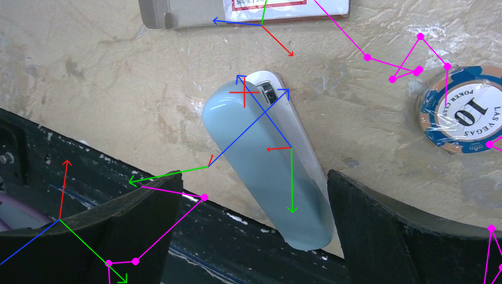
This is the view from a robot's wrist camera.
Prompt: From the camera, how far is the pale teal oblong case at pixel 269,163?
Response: about 4.8 in

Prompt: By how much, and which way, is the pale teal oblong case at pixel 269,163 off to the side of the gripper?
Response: 0.3 in to the right

